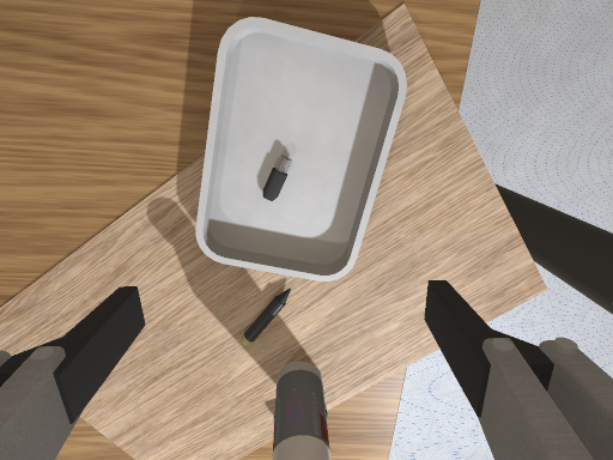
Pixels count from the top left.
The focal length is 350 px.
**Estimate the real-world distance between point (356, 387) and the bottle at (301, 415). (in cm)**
About 12.1 cm.

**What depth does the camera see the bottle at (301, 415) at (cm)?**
About 37.7 cm.

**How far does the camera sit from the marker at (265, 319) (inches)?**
About 16.2 in.

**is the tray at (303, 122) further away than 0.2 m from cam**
Yes.

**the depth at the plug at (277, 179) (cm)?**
About 35.3 cm.

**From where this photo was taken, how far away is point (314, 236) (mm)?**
About 390 mm.

